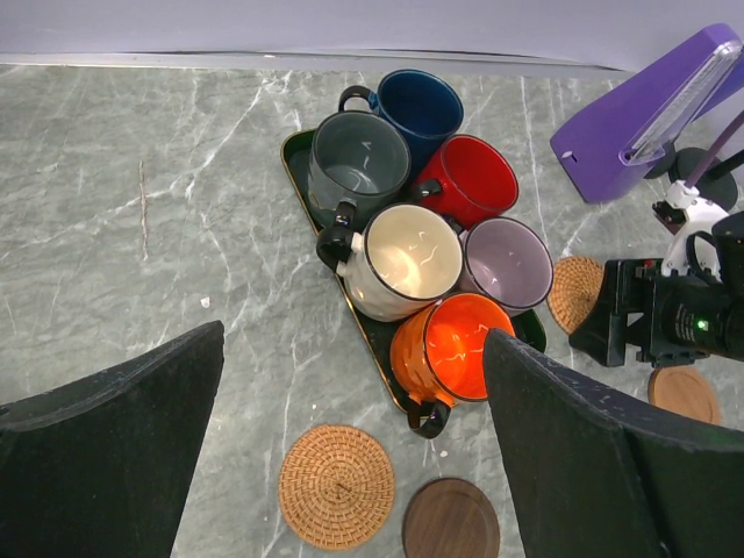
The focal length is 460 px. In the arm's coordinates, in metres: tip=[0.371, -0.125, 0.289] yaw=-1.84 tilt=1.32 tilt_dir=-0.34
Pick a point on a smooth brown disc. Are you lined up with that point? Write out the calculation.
Smooth brown disc: at (450, 522)
Going straight down, the gripper lands at: (276, 429)
Error right in the picture ≈ 0.156 m
Error up in the picture ≈ -0.071 m
Picture right, in the arm's axes = (cos(yaw), sin(yaw)) = (cos(-1.84), sin(-1.84)) = (-0.266, -0.964)
Picture up, in the arm's axes = (-sin(yaw), cos(yaw)) = (0.964, -0.266)
Move = error right × picture right + error up × picture up = 0.156 × (-0.266, -0.964) + (-0.071) × (0.964, -0.266) = (-0.110, -0.131) m
Target = tip + move = (0.371, -0.125) + (-0.110, -0.131) = (0.261, -0.256) m
Distance to move = √((-0.110)² + (-0.131)²) = 0.171 m
Lined up (within 0.02 m)? 0.171 ≥ 0.02, so no
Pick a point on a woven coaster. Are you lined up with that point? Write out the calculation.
Woven coaster: at (337, 479)
Going straight down, the gripper lands at: (276, 429)
Error right in the picture ≈ 0.054 m
Error up in the picture ≈ -0.039 m
Picture right, in the arm's axes = (cos(yaw), sin(yaw)) = (cos(-1.84), sin(-1.84)) = (-0.266, -0.964)
Picture up, in the arm's axes = (-sin(yaw), cos(yaw)) = (0.964, -0.266)
Move = error right × picture right + error up × picture up = 0.054 × (-0.266, -0.964) + (-0.039) × (0.964, -0.266) = (-0.052, -0.042) m
Target = tip + move = (0.371, -0.125) + (-0.052, -0.042) = (0.319, -0.167) m
Distance to move = √((-0.052)² + (-0.042)²) = 0.067 m
Lined up (within 0.02 m)? 0.067 ≥ 0.02, so no
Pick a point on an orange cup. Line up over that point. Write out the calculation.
Orange cup: at (437, 345)
Going straight down, the gripper lands at: (276, 429)
Error right in the picture ≈ 0.142 m
Error up in the picture ≈ 0.081 m
Picture right, in the arm's axes = (cos(yaw), sin(yaw)) = (cos(-1.84), sin(-1.84)) = (-0.266, -0.964)
Picture up, in the arm's axes = (-sin(yaw), cos(yaw)) = (0.964, -0.266)
Move = error right × picture right + error up × picture up = 0.142 × (-0.266, -0.964) + 0.081 × (0.964, -0.266) = (0.040, -0.158) m
Target = tip + move = (0.371, -0.125) + (0.040, -0.158) = (0.411, -0.283) m
Distance to move = √(0.040² + (-0.158)²) = 0.163 m
Lined up before the move (within 0.02 m)? 0.163 ≥ 0.02, so no
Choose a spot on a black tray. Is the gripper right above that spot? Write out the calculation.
Black tray: at (378, 334)
Going straight down, the gripper lands at: (276, 429)
Error right in the picture ≈ 0.086 m
Error up in the picture ≈ 0.089 m
Picture right, in the arm's axes = (cos(yaw), sin(yaw)) = (cos(-1.84), sin(-1.84)) = (-0.266, -0.964)
Picture up, in the arm's axes = (-sin(yaw), cos(yaw)) = (0.964, -0.266)
Move = error right × picture right + error up × picture up = 0.086 × (-0.266, -0.964) + 0.089 × (0.964, -0.266) = (0.063, -0.107) m
Target = tip + move = (0.371, -0.125) + (0.063, -0.107) = (0.434, -0.232) m
Distance to move = √(0.063² + (-0.107)²) = 0.124 m
Lined up (within 0.02 m)? 0.124 ≥ 0.02, so no
